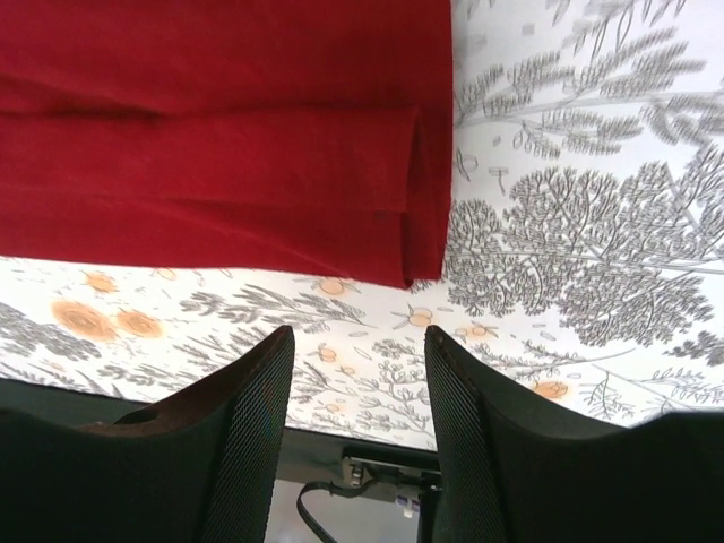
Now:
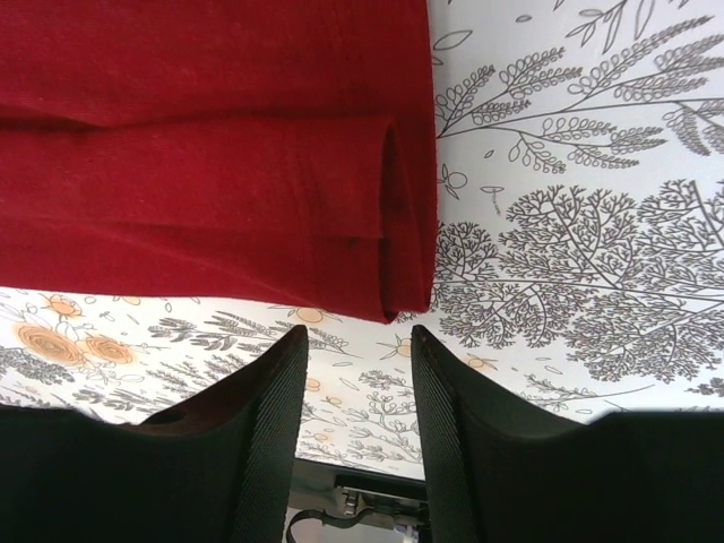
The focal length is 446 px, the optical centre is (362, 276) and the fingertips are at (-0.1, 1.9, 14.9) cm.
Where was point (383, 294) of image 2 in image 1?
[404, 262]
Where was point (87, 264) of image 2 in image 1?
[135, 238]
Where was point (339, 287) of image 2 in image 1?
[365, 256]
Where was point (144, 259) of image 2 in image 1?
[186, 234]
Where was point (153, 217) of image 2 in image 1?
[207, 194]
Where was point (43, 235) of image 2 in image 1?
[94, 212]
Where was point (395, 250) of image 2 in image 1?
[415, 224]
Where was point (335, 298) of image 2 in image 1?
[361, 266]
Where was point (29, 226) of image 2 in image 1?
[84, 204]
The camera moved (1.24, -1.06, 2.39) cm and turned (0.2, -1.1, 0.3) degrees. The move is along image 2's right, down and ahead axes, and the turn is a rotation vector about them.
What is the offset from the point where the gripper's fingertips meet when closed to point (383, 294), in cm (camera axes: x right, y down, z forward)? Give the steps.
Match in image 1: (404, 262)
Lens distortion: small
With the camera's turn undone = (404, 262) rotated by (-0.2, 1.1, -0.3) degrees = (413, 263)
Disparity in y = 263 − 294 = -31 px
Pixels from centre = 263 − 276 = -13 px
Depth = (focal length × move down − pixels from centre × move ahead) ÷ disparity = (446 × (-1.06) − (-13) × 2.39) ÷ (-31) = (-472.76 − (-31.07)) ÷ (-31) = -441.69 ÷ (-31) = 14.2 cm
Right of the camera = (x − centre x) × depth ÷ focal length = (383 − 362) × 14.2 ÷ 446 = 0.7 cm
Down from the camera = (y − centre y) × depth ÷ focal length = (294 − 276) × 14.2 ÷ 446 = 0.6 cm
Offset = (right, down, depth) − fingertips = (0.7, 0.6, 14.2) − (-0.1, 1.9, 14.9) = (0.8, -1.3, -0.7) cm
If I closed now, would that point be between the fingertips? maybe
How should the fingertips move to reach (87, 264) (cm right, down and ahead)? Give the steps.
Match in image 1: (135, 238)
Lens distortion: small
With the camera's turn undone = (135, 238) rotated by (-0.2, 1.1, -0.3) degrees = (146, 241)
Disparity in x = 146 − 87 = 59 px
Pixels from centre = 146 − 362 = -216 px
Depth = (focal length × move right − pixels from centre × move ahead) ÷ disparity = (446 × 1.24 − (-216) × 2.39) ÷ 59 = (553.04 − (-516.24)) ÷ 59 = 1069.28 ÷ 59 = 18.1 cm
Right of the camera = (x − centre x) × depth ÷ focal length = (87 − 362) × 18.1 ÷ 446 = -11.2 cm
Down from the camera = (y − centre y) × depth ÷ focal length = (264 − 276) × 18.1 ÷ 446 = -0.5 cm
Offset = (right, down, depth) − fingertips = (-11.2, -0.5, 18.1) − (-0.1, 1.9, 14.9) = (-11.1, -2.4, 3.2) cm
If I closed now, would that point be between the fingertips? no
